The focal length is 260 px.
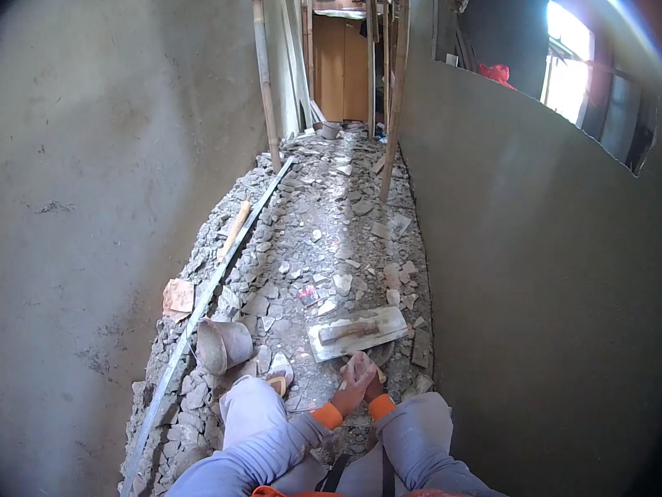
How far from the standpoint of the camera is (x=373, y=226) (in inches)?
62.76

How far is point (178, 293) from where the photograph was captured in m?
1.018

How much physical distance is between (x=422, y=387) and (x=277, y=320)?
2.292 feet

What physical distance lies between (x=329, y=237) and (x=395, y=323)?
0.669 meters

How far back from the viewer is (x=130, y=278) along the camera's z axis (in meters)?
0.775

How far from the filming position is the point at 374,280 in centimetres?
131.1

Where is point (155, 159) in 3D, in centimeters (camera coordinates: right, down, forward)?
(-73.5, -38.8, 84.0)

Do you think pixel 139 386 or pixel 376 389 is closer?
pixel 376 389

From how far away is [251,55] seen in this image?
55.30 inches

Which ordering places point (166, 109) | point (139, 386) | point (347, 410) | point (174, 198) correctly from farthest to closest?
point (174, 198) → point (166, 109) → point (139, 386) → point (347, 410)

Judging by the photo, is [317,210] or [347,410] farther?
[317,210]

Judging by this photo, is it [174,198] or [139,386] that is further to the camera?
[174,198]

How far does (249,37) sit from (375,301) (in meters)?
2.004

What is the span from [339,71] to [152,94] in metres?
3.490

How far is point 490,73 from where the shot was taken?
1395mm

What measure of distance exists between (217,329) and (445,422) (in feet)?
2.469

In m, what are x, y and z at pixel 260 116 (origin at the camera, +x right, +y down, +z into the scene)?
(-0.568, -1.094, 1.847)

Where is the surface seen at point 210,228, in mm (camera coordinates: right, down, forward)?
(-677, -115, 1316)

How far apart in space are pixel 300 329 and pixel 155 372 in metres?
0.708

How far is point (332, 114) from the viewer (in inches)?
138.08

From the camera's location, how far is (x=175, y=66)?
0.780 metres

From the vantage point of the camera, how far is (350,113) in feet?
11.948

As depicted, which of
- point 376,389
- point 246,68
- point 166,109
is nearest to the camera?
point 376,389
